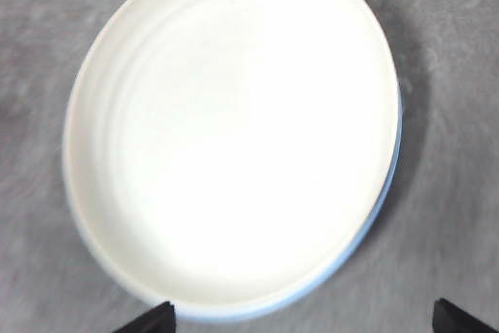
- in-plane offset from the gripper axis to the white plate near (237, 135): 1.6 inches to the left; 0.7 inches up
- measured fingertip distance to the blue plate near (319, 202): 4.9 inches
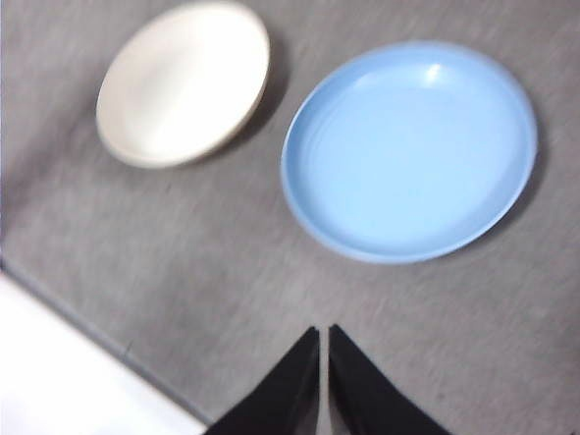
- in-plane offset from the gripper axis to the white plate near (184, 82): 5.9 inches to the left; 2.0 inches up
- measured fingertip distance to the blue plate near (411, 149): 11.1 inches
